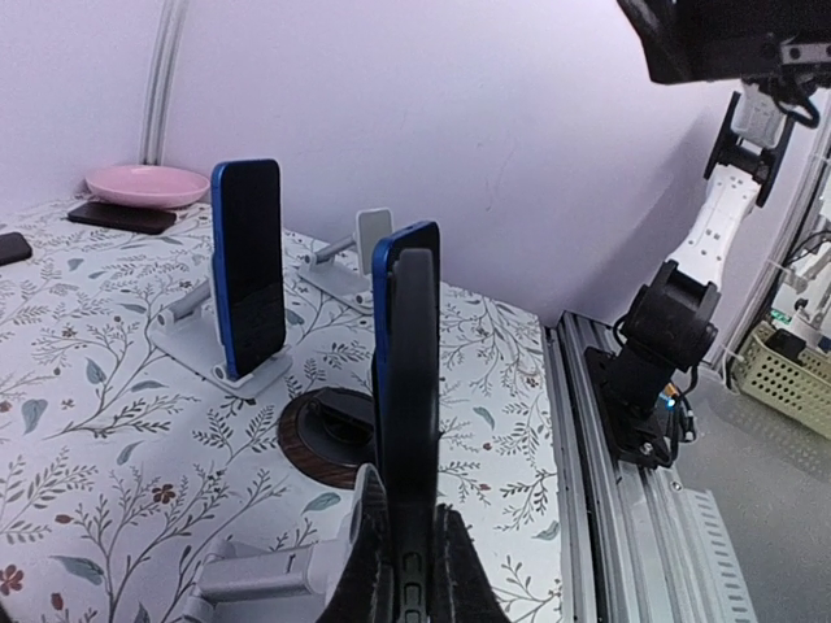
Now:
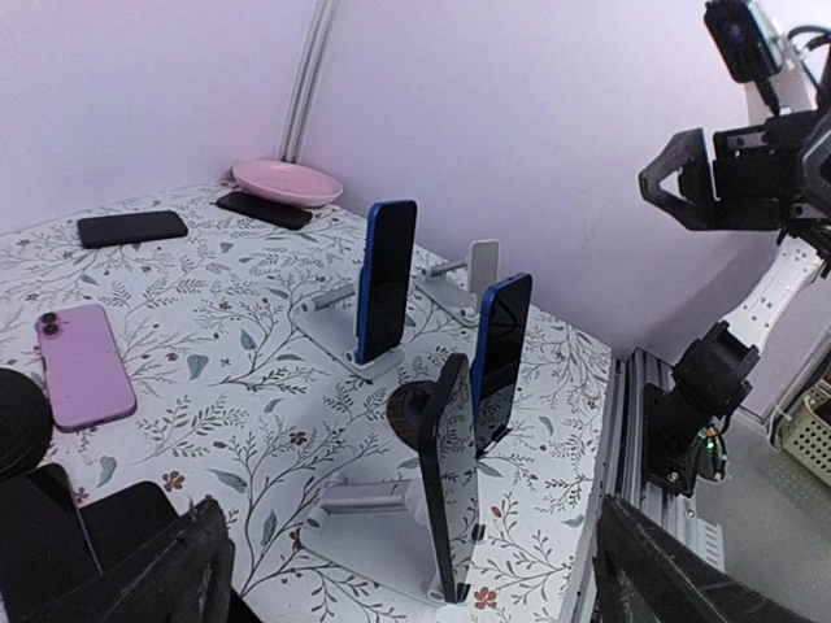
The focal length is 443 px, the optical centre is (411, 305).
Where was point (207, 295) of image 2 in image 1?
[48, 322]
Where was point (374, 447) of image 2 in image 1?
[267, 488]
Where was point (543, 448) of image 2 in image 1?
[487, 447]
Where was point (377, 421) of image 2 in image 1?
[266, 452]
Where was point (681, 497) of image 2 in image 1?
[660, 470]
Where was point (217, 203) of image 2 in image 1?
[68, 217]
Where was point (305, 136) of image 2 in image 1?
[166, 134]
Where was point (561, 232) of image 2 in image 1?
[461, 195]
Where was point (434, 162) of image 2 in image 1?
[307, 139]
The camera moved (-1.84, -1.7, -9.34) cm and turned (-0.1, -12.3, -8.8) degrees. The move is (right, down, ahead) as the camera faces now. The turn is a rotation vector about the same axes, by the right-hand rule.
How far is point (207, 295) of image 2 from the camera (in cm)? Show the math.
Same point in image 1: (48, 322)
Lens distortion: too large to triangulate
Estimated depth ≈ 44.0 cm
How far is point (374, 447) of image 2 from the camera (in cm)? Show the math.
Same point in image 1: (267, 488)
Lens distortion: too large to triangulate
Estimated depth ≈ 34.6 cm
